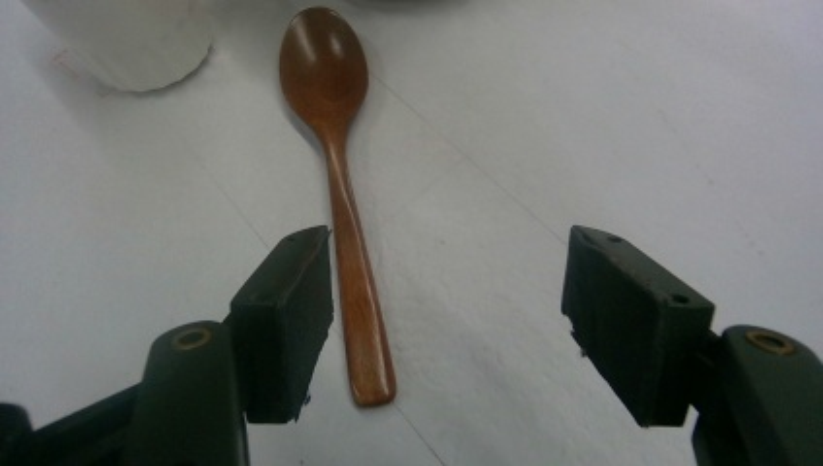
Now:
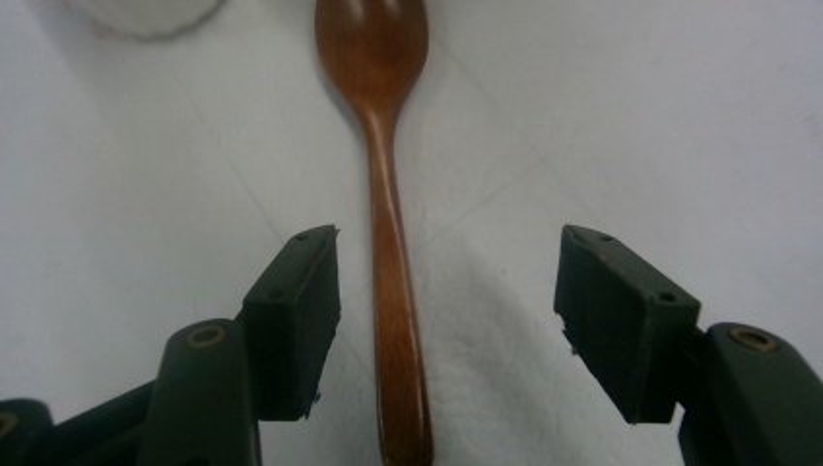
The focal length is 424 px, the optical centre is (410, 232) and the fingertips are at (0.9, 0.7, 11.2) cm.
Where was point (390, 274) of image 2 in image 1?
[349, 248]
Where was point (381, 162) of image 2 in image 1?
[336, 165]
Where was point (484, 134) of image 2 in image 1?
[418, 142]
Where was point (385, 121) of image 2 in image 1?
[337, 135]
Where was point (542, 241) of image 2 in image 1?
[472, 217]
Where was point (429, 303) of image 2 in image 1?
[384, 272]
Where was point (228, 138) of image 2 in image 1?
[211, 163]
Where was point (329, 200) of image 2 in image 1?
[297, 202]
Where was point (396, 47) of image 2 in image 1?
[344, 84]
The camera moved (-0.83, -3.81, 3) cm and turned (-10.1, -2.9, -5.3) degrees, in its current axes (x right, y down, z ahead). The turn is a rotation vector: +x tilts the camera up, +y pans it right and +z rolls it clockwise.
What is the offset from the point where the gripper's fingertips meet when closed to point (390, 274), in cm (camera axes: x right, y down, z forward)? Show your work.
Same point in image 1: (349, 248)
Lens distortion: small
Without the rotation = (349, 248) rotated by (10.1, 2.9, 5.3) degrees = (373, 168)
Parallax in y = 168 - 274 = -106 px
Pixels from centre = 168 - 232 = -64 px
Depth = (focal length × move down - pixels from centre × move ahead) / parallax = (424 × (-3.81) - (-64) × 3) / (-106) = (-1615.44 - (-192)) / (-106) = -1423.44 / (-106) = 13.4 cm
Right of the camera = (x - centre x) × depth / focal length = (390 - 410) × 13.4 / 424 = -0.6 cm
Down from the camera = (y - centre y) × depth / focal length = (274 - 232) × 13.4 / 424 = 1.3 cm
Offset = (right, down, depth) - fingertips = (-0.6, 1.3, 13.4) - (0.9, 0.7, 11.2) = (-1.5, 0.6, 2.2) cm
Between the fingers? no
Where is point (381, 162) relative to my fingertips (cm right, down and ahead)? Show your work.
Same point in image 1: (336, 165)
Lens distortion: small
Without the rotation = (336, 165) rotated by (10.1, 2.9, 5.3) degrees = (365, 80)
Parallax in y = 80 - 162 = -82 px
Pixels from centre = 80 - 232 = -152 px
Depth = (focal length × move down - pixels from centre × move ahead) / parallax = (424 × (-3.81) - (-152) × 3) / (-82) = (-1615.44 - (-456)) / (-82) = -1159.44 / (-82) = 14.1 cm
Right of the camera = (x - centre x) × depth / focal length = (381 - 410) × 14.1 / 424 = -1.0 cm
Down from the camera = (y - centre y) × depth / focal length = (162 - 232) × 14.1 / 424 = -2.3 cm
Offset = (right, down, depth) - fingertips = (-1.0, -2.3, 14.1) - (0.9, 0.7, 11.2) = (-1.9, -3.0, 2.9) cm
Between the fingers? no
